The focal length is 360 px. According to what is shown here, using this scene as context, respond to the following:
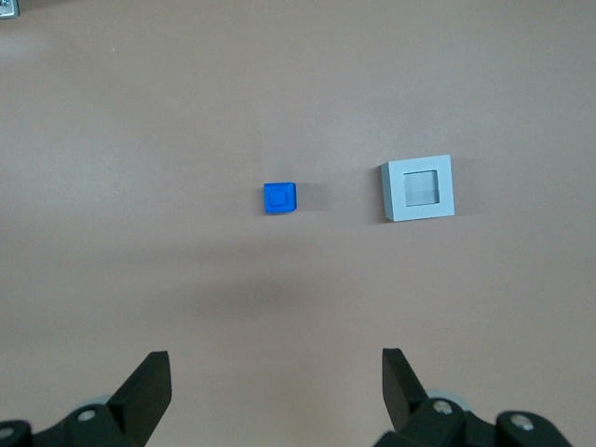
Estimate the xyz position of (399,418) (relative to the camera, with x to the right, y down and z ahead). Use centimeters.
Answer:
(3.2, 6.5, 11.8)

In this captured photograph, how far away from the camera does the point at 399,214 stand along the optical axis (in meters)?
0.539

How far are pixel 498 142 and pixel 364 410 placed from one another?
52.6cm

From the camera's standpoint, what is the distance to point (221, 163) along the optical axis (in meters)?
0.627

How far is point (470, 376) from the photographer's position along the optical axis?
63.5 centimetres

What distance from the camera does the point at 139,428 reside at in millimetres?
115

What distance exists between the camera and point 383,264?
62.6 centimetres

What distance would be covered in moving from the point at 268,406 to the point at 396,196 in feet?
1.481

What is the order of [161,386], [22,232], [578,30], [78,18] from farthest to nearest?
[22,232] → [78,18] → [578,30] → [161,386]

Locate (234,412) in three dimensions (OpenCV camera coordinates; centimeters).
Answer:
(-12.8, 35.5, 67.3)

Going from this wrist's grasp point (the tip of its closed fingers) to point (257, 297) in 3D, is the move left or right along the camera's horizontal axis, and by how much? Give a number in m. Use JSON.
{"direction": "left", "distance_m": 0.071}

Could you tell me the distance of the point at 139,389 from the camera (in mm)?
116

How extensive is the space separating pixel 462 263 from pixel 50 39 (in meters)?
0.816

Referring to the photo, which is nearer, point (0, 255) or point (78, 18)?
point (78, 18)

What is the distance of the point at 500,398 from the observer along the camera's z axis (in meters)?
0.635

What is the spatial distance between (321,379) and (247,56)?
58.5cm

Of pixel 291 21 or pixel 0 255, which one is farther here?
pixel 0 255

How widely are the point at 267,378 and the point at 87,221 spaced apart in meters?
0.441

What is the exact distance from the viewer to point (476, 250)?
2.011 feet

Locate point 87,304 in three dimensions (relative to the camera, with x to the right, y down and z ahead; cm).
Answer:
(-40.5, 15.1, 67.1)

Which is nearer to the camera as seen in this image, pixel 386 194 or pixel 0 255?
pixel 386 194

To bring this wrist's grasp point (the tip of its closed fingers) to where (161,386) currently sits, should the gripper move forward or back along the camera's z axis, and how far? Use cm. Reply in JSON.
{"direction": "back", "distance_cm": 2.8}

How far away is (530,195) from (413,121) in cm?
23.2

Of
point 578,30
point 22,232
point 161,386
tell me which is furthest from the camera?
point 22,232

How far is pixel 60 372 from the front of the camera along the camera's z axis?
0.691 m

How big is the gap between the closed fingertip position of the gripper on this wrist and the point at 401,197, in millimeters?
423

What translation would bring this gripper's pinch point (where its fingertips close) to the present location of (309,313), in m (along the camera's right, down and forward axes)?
(0.023, 0.107, 0.489)
